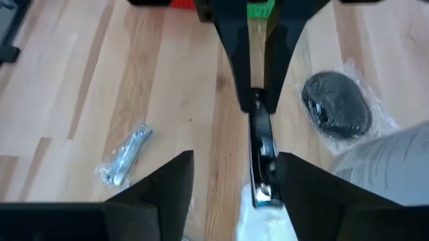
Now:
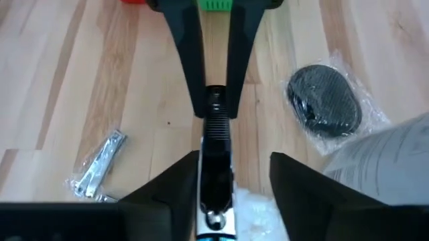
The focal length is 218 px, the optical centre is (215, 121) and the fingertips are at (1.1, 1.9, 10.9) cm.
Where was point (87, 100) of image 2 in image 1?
[114, 96]
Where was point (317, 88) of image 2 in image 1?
[330, 92]
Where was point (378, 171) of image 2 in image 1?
[387, 170]
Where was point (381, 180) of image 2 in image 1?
[390, 177]
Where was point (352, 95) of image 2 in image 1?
[363, 101]
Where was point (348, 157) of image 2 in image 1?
[359, 157]
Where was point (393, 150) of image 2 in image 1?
[401, 152]
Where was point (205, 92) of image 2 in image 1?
[250, 93]
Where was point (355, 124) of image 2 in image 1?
[365, 128]
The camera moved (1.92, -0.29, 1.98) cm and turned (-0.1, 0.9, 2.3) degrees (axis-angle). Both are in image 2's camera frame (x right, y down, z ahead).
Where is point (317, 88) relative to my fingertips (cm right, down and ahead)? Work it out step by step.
Match in image 1: (330, 92)
Lens distortion: small
Corrected for the turn = (330, 92) rotated by (0.1, -0.9, -2.3) degrees = (324, 87)
Shift in x = 324 − 317 = 7 px, too small to triangulate
Depth by eye ≈ 25.7 cm
Right of the camera = (x − centre x) × depth / focal length = (317 − 215) × 25.7 / 218 = 12.0 cm
Down from the camera = (y − centre y) × depth / focal length = (88 − 121) × 25.7 / 218 = -3.9 cm
From the fingertips = (right, down, depth) − fingertips = (12.0, -3.9, 25.7) − (1.1, 1.9, 10.9) = (10.9, -5.8, 14.8) cm
Would the fingertips close on that exact spot? no
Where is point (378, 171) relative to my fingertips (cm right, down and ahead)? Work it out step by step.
Match in image 1: (387, 170)
Lens distortion: small
Corrected for the turn = (387, 170) rotated by (0.1, -0.9, -2.3) degrees = (383, 162)
Shift in y = 162 − 171 = -9 px, too small to triangulate
Depth by eye ≈ 13.4 cm
Right of the camera = (x − centre x) × depth / focal length = (378 − 215) × 13.4 / 218 = 10.0 cm
Down from the camera = (y − centre y) × depth / focal length = (171 − 121) × 13.4 / 218 = 3.1 cm
From the fingertips = (right, down, depth) − fingertips = (10.0, 3.1, 13.4) − (1.1, 1.9, 10.9) = (8.9, 1.2, 2.5) cm
Would the fingertips close on that exact spot? no
